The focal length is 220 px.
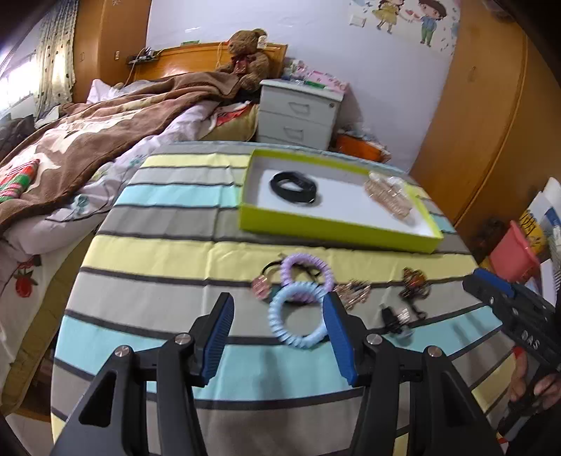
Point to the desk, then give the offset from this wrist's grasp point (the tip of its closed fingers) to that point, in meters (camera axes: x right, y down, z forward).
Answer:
(168,253), offset (-0.108, -0.023, 0.066)

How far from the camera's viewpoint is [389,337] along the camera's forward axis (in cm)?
16.9

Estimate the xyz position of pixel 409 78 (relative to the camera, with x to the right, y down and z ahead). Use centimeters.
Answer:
(85.7, -106.1, 89.7)

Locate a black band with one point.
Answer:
(295,188)

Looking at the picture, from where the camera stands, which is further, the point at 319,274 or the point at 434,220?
the point at 434,220

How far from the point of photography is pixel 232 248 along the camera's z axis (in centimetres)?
21.3

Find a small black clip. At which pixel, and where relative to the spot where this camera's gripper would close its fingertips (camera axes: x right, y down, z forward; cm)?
[394, 319], offset (11.0, 3.8, 4.0)

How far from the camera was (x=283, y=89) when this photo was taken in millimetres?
847

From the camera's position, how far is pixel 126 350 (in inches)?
2.48

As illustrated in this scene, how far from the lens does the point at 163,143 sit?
49.9 cm

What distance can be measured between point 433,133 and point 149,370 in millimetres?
1527

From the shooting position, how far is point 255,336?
0.158 m

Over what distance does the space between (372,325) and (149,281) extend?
0.211 meters

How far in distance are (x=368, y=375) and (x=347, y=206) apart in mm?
265

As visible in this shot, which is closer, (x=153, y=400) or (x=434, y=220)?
(x=153, y=400)

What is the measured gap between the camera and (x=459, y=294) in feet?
0.714

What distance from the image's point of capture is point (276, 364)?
0.144 m

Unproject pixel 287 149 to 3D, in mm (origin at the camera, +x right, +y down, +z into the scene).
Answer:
(20, -186, 407)

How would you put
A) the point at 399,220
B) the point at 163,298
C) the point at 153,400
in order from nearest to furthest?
the point at 153,400 → the point at 163,298 → the point at 399,220

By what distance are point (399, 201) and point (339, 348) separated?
10.88 inches

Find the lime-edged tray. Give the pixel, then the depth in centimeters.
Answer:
(337, 230), 22.8 centimeters

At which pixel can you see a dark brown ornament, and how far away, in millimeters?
[414,282], 207 millimeters

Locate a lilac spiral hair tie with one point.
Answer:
[307, 277]
